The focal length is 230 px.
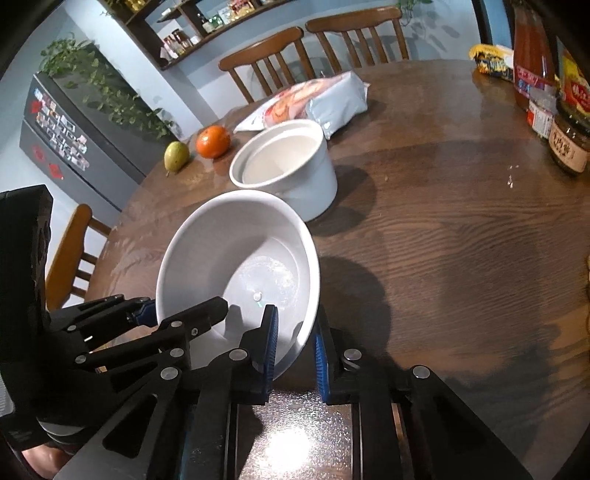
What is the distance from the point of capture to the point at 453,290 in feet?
0.389

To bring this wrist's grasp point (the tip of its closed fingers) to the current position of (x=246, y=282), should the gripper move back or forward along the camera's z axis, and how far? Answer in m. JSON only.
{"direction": "forward", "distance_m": 0.027}

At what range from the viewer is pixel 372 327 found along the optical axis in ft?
0.434

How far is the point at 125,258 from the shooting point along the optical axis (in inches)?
13.72

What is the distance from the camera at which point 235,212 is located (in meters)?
0.141

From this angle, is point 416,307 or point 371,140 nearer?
point 416,307

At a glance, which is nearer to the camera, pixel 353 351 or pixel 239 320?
pixel 353 351

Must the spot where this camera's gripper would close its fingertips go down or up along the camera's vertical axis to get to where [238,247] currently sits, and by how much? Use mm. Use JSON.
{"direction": "up", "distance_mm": 40}

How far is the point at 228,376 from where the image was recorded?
0.064 m

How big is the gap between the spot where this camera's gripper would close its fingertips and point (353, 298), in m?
0.044

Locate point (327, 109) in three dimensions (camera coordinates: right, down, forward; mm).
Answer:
(38, -157, 212)

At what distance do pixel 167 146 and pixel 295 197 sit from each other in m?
1.446

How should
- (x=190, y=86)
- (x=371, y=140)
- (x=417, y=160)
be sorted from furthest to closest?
1. (x=190, y=86)
2. (x=371, y=140)
3. (x=417, y=160)

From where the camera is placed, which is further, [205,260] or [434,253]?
[205,260]

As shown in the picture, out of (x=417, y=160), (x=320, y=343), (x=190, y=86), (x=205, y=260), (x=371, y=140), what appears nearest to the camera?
(x=320, y=343)

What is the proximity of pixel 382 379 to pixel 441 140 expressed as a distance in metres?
0.232

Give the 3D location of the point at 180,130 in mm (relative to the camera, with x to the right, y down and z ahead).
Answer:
(-706, -774, 1159)

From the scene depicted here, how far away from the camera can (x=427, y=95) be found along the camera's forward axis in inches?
8.79

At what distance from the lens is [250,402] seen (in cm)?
6.3

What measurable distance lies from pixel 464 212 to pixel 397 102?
201 mm

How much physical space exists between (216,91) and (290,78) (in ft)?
1.768

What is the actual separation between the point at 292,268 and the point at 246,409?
0.110 metres

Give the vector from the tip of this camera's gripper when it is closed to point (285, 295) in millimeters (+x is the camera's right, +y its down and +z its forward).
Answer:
(-6, -10, 13)

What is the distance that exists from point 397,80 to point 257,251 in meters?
0.372

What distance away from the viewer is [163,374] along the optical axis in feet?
0.200

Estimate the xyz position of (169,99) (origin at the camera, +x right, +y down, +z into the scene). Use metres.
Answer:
(-0.719, -0.888, 0.956)

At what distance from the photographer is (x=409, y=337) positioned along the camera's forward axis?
0.119m
